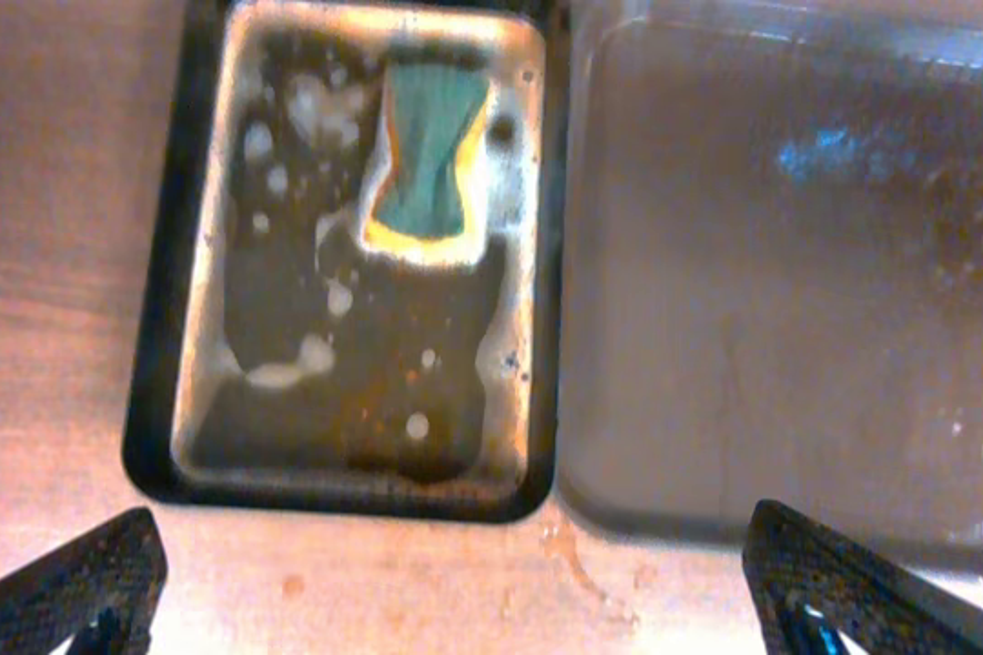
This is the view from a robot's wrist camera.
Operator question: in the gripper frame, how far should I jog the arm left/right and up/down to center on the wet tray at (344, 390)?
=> Left 2.2 in, down 3.3 in.
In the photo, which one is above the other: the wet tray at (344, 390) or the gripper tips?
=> The wet tray at (344, 390).
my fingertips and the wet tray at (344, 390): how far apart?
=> 8.1 in.
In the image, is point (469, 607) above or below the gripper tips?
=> Below.
